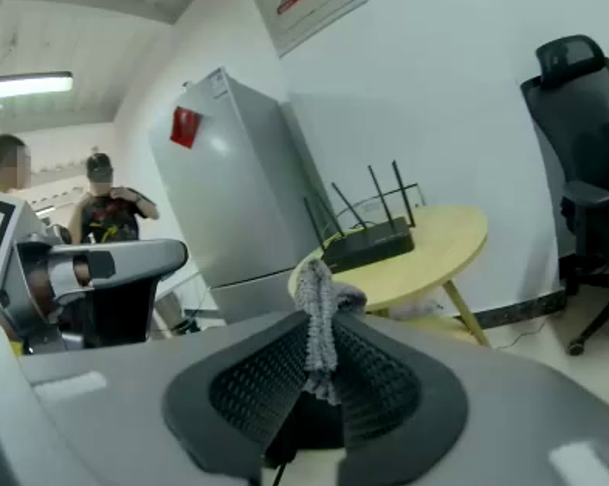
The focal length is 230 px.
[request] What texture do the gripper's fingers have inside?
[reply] Their inner surfaces have a grid-like pattern of small dimples.
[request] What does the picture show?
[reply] A gripper with dark textured fingers holds a grey fuzzy cloth in a room with a fridge, a round table with a black router on it, an office chair and people in the background.
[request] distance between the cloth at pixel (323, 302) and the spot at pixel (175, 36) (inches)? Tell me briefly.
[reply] 79.4 inches or so.
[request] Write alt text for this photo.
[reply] A robot gripper pinching a grey cloth in a white-walled room.
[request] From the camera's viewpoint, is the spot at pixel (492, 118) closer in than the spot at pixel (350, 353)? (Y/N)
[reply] N
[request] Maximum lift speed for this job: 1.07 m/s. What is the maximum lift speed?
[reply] The maximum lift speed is 1.07 m/s.
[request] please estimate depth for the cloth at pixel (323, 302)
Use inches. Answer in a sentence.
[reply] Its depth is about 4.3 inches.
